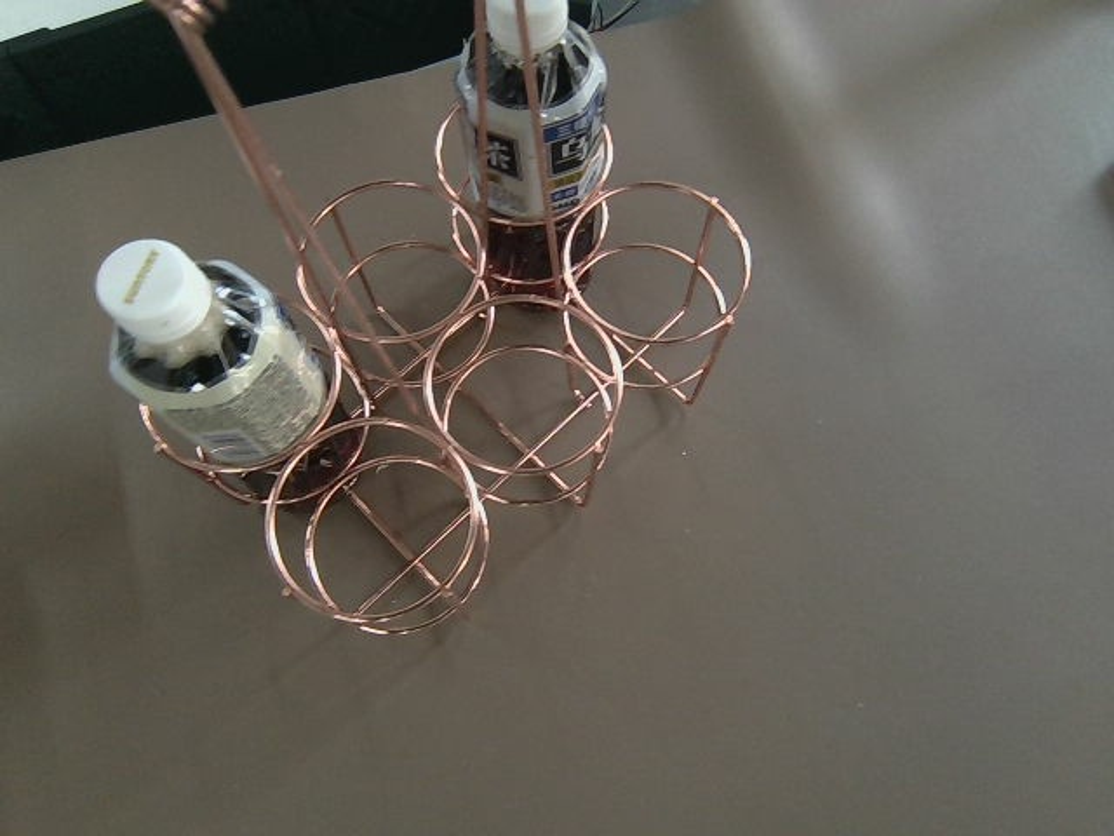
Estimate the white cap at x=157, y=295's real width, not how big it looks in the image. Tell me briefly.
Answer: 34 mm wide.
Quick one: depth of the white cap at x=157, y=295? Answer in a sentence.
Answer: I'd say 260 mm.
